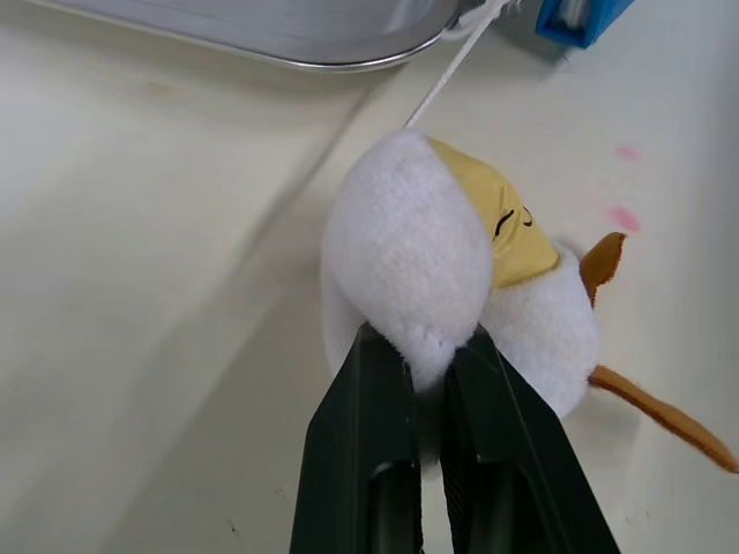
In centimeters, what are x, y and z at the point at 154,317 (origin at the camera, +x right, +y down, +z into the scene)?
(-6.5, 1.2, 13.4)

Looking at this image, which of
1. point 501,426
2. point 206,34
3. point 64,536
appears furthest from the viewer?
point 206,34

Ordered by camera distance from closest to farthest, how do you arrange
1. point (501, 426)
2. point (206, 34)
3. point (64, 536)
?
point (501, 426)
point (64, 536)
point (206, 34)

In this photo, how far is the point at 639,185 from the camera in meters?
0.154

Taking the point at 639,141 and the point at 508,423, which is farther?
the point at 639,141

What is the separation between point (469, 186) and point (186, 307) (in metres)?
0.092

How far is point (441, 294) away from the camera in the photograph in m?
0.072

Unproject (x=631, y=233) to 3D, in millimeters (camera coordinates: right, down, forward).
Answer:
(83, -14, 145)

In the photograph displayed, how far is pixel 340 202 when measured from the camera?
3.37 inches

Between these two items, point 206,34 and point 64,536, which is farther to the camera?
point 206,34

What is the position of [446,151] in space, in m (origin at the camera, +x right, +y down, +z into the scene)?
(0.014, -0.025, 0.089)

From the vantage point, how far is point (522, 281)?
0.315 feet

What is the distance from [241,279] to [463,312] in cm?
8.5

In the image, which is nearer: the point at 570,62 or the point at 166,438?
the point at 166,438

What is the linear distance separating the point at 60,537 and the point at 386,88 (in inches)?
6.62

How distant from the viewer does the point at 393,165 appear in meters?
0.080

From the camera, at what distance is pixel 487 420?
6.3 centimetres

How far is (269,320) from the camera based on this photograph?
0.132 metres

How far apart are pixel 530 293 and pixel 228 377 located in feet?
0.269

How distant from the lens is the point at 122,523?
0.109m

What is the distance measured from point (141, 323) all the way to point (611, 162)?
16.3 centimetres

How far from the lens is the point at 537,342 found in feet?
0.302
